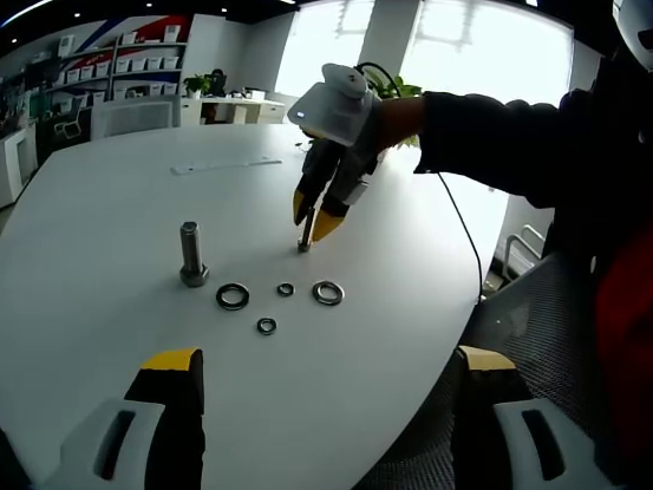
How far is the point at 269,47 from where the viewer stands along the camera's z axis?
3541 mm

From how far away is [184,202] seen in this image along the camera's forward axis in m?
0.370

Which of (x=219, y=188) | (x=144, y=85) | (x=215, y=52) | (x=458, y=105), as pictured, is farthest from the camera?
(x=215, y=52)

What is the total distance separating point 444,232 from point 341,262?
32.7 cm

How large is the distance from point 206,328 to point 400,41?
3.383 m

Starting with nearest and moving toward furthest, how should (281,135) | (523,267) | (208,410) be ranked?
(208,410) < (281,135) < (523,267)

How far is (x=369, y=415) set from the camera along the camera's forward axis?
0.170 m

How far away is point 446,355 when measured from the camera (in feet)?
0.787

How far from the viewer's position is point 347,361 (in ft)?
0.698

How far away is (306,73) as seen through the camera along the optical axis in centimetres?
331.3

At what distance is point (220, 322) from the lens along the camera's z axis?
211 millimetres

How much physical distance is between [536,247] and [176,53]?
19.390ft

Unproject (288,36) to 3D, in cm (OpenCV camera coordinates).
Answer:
(-64.0, -366.8, 322.0)

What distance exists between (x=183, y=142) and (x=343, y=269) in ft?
2.309

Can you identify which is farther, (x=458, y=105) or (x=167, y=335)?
(x=458, y=105)

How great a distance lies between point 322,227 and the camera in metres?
0.295

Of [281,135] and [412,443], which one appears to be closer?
[412,443]

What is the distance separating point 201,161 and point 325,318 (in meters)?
0.520

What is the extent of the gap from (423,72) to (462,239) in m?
2.743

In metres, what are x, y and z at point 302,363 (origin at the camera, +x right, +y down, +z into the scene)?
(-0.020, 0.103, 0.200)

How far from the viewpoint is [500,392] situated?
0.210ft

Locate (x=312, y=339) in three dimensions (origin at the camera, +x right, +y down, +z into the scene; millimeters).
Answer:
(-13, 89, 225)

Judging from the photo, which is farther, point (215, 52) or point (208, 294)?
point (215, 52)
